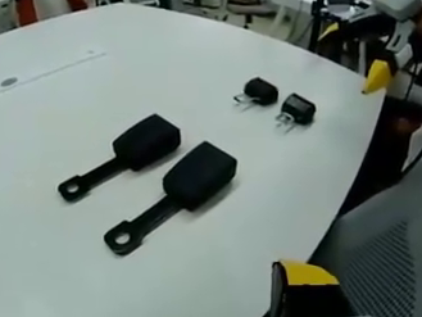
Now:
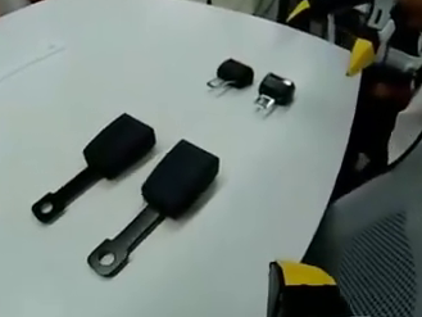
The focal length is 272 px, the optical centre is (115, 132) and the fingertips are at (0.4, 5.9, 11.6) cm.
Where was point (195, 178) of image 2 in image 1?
[213, 176]
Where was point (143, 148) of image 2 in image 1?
[168, 146]
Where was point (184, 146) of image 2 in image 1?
[205, 147]
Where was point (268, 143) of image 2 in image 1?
[286, 156]
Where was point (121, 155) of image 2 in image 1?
[147, 150]
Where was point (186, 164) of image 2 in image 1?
[206, 163]
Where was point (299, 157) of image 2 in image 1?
[313, 171]
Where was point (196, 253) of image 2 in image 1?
[207, 242]
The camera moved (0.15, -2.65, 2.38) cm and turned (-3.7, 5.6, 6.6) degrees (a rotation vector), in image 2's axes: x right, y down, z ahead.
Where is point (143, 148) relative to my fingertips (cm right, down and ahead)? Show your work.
In image 1: (168, 146)
Lens distortion: small
With the camera's turn undone = (168, 146) rotated by (3.7, -5.6, -6.6) degrees = (141, 124)
Disparity in y = 124 - 148 = -24 px
Pixels from centre = 124 - 132 = -8 px
Depth = (focal length × move down - pixels from centre × move ahead) / disparity = (272 × (-2.65) - (-8) × 2.38) / (-24) = (-720.8 - (-19.04)) / (-24) = -701.76 / (-24) = 29.2 cm
Right of the camera = (x - centre x) × depth / focal length = (143 - 115) × 29.2 / 272 = 3.0 cm
Down from the camera = (y - centre y) × depth / focal length = (148 - 132) × 29.2 / 272 = 1.7 cm
From the fingertips = (right, down, depth) - fingertips = (3.0, 1.7, 29.2) - (0.4, 5.9, 11.6) = (2.6, -4.2, 17.6) cm
If I closed now, would that point be between the fingertips? no
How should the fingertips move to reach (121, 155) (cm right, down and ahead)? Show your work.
In image 1: (147, 150)
Lens distortion: small
With the camera's turn undone = (147, 150) rotated by (3.7, -5.6, -6.6) degrees = (121, 130)
Disparity in y = 130 - 155 = -25 px
Pixels from centre = 130 - 132 = -2 px
Depth = (focal length × move down - pixels from centre × move ahead) / disparity = (272 × (-2.65) - (-2) × 2.38) / (-25) = (-720.8 - (-4.76)) / (-25) = -716.04 / (-25) = 28.6 cm
Right of the camera = (x - centre x) × depth / focal length = (121 - 115) × 28.6 / 272 = 0.6 cm
Down from the camera = (y - centre y) × depth / focal length = (155 - 132) × 28.6 / 272 = 2.4 cm
From the fingertips = (right, down, depth) - fingertips = (0.6, 2.4, 28.6) - (0.4, 5.9, 11.6) = (0.2, -3.5, 17.0) cm
If I closed now, would that point be between the fingertips? no
